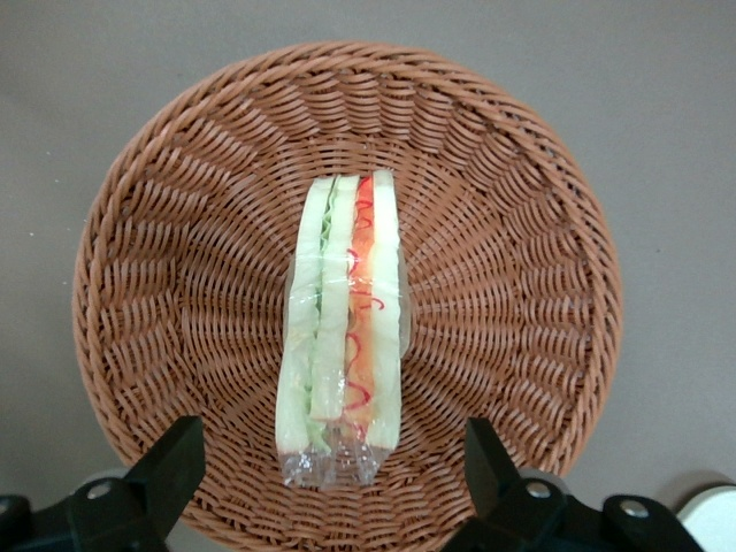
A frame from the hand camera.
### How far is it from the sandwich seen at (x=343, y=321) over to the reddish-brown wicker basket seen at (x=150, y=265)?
14.0cm

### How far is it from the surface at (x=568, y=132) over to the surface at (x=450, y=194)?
8.6cm

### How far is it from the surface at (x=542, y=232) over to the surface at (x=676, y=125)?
11.9cm

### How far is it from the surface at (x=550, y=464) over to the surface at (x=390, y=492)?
10.1cm

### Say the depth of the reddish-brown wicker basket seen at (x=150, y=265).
26.0cm

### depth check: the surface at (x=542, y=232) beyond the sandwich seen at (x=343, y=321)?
Yes

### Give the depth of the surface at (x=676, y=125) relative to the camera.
27.5cm

